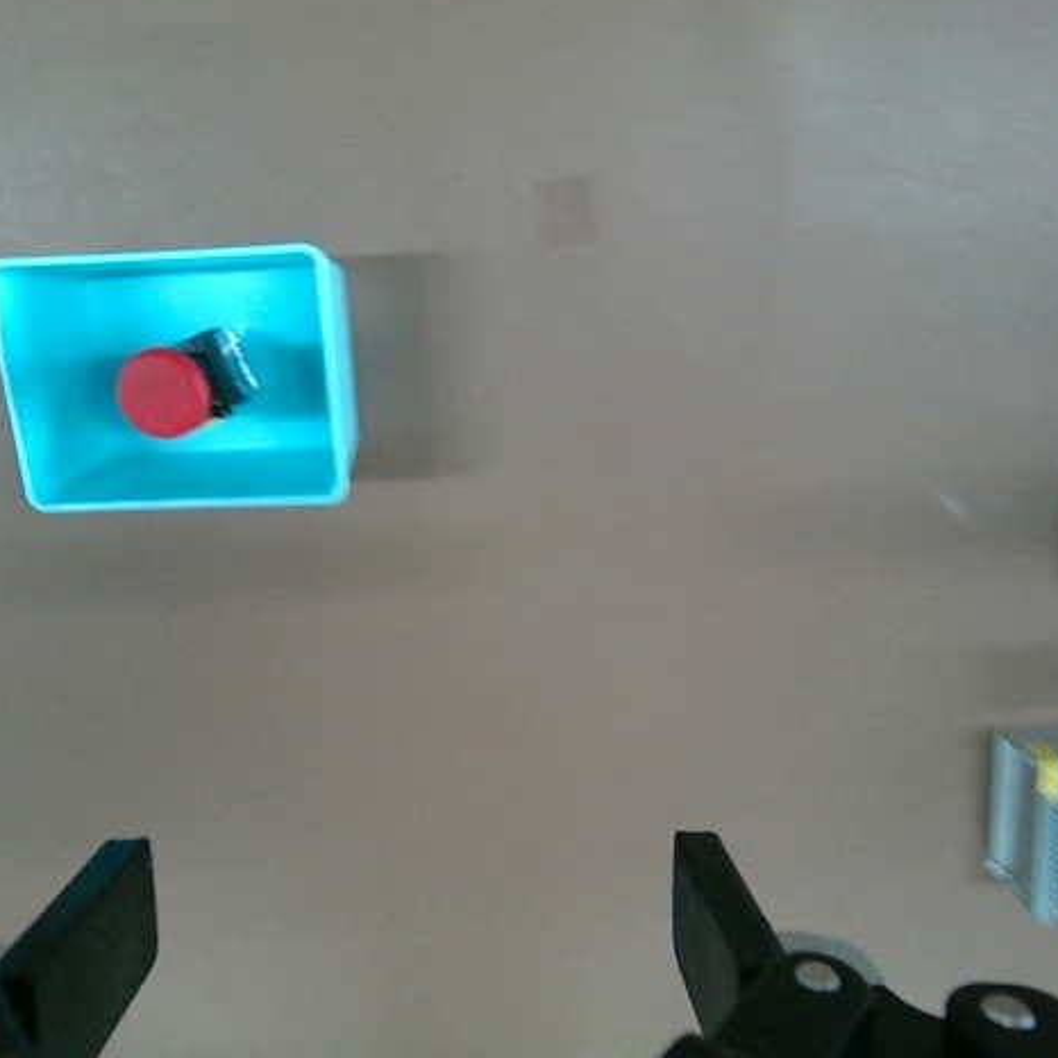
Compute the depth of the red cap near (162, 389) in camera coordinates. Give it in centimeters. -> 36.7
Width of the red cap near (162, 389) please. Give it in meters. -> 0.039
